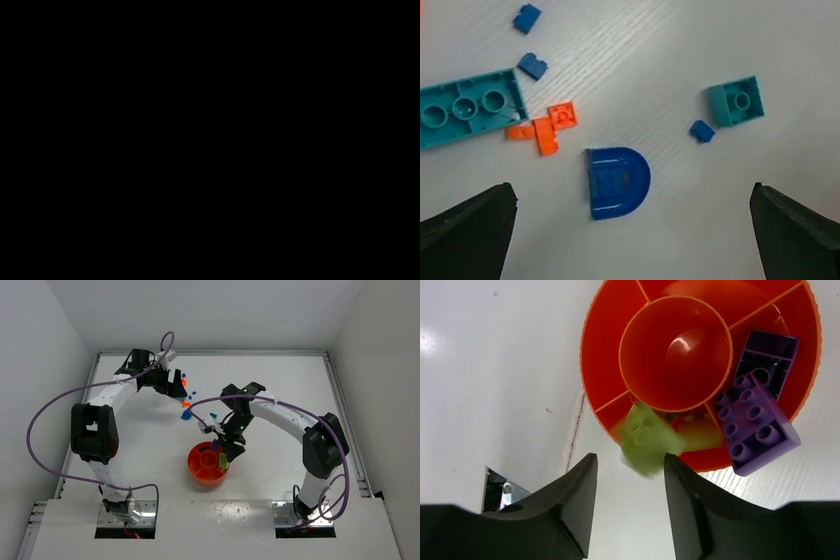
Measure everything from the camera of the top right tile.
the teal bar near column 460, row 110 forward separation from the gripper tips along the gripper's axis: 8.4 centimeters
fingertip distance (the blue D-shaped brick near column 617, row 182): 11.9 centimeters
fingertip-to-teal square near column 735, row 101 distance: 17.0 centimeters
